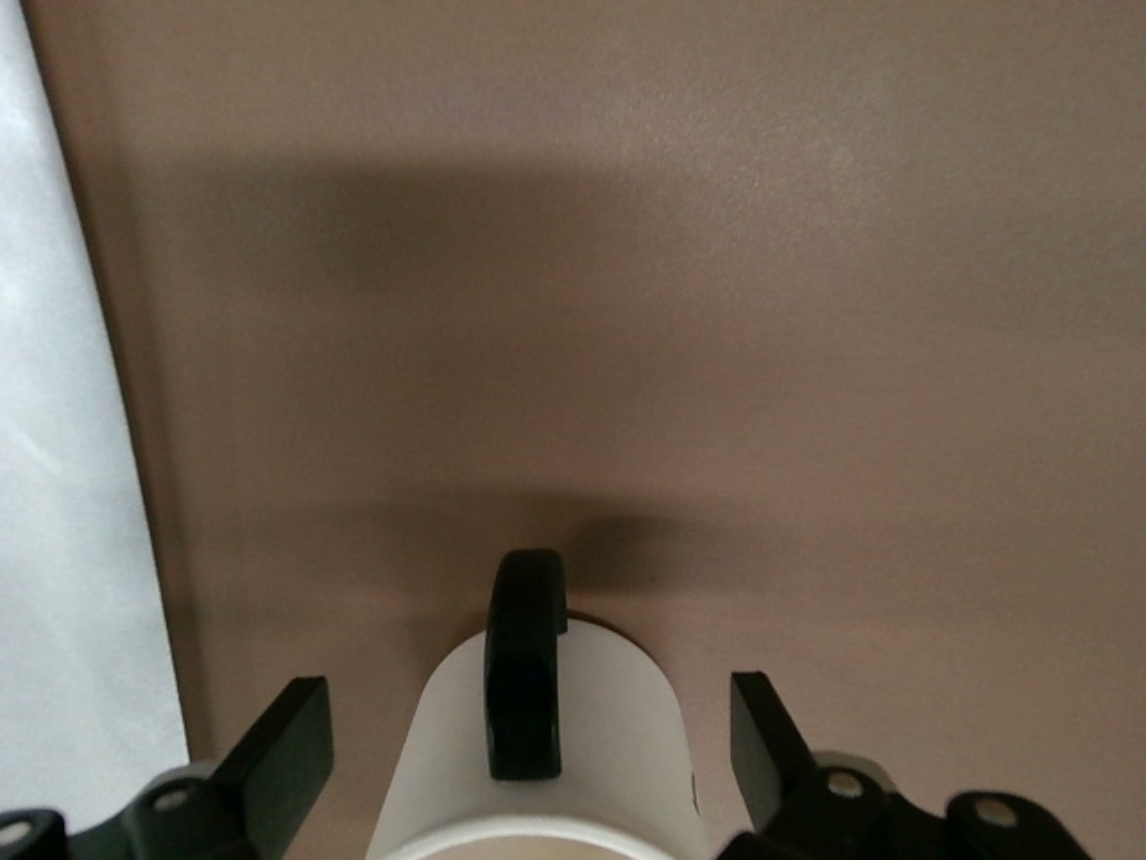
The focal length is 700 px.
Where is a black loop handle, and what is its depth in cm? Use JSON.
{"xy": [527, 658], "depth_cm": 15.5}
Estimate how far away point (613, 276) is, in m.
0.190
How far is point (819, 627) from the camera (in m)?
0.223
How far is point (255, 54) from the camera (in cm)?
17.4
